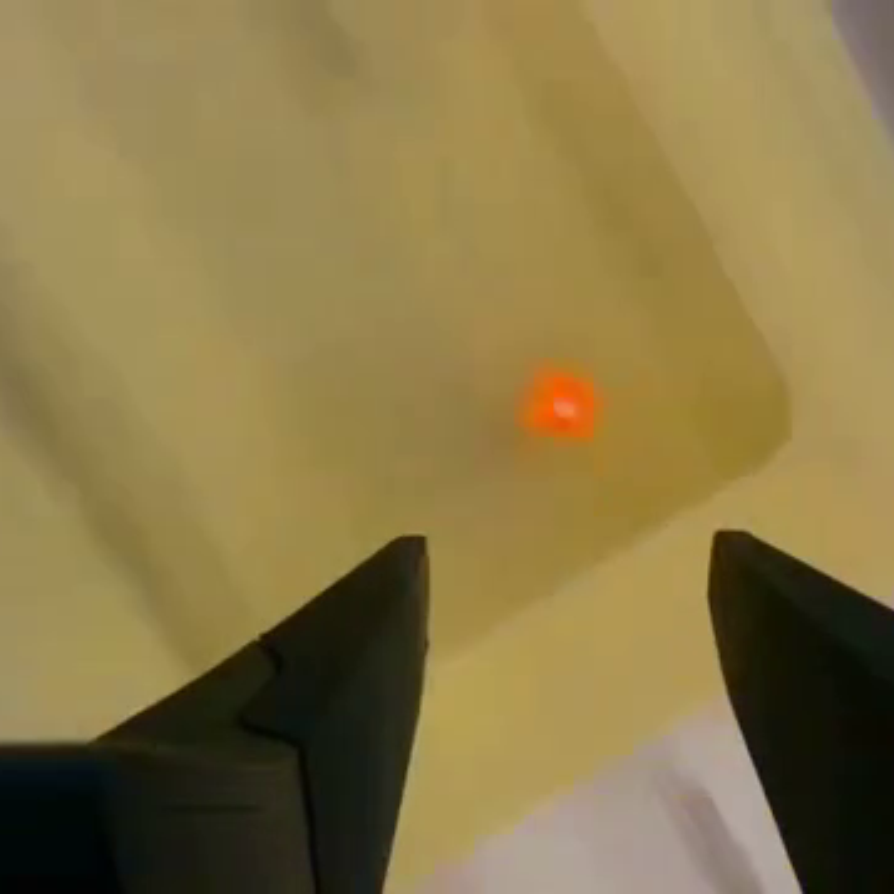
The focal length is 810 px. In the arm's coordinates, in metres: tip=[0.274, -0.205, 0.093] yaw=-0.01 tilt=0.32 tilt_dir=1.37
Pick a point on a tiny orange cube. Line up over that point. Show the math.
Tiny orange cube: pixel (559, 406)
Going straight down, the gripper lands at: (525, 497)
Error right in the image ~ 0.009 m
Error up in the image ~ 0.024 m
Image right, in the arm's axes = (cos(yaw), sin(yaw)) = (cos(-0.01), sin(-0.01)) = (1.000, -0.010)
Image up, in the arm's axes = (-sin(yaw), cos(yaw)) = (0.010, 1.000)
Move = error right * image right + error up * image up = 0.009 * (1.000, -0.010) + 0.024 * (0.010, 1.000) = (0.009, 0.024) m
New position = tip + move = (0.274, -0.205) + (0.009, 0.024) = (0.283, -0.181) m
Distance to move = sqrt(0.009**2 + 0.024**2) = 0.026 m
Lined up before the move (within 0.02 m)? 0.026 >= 0.02, so no
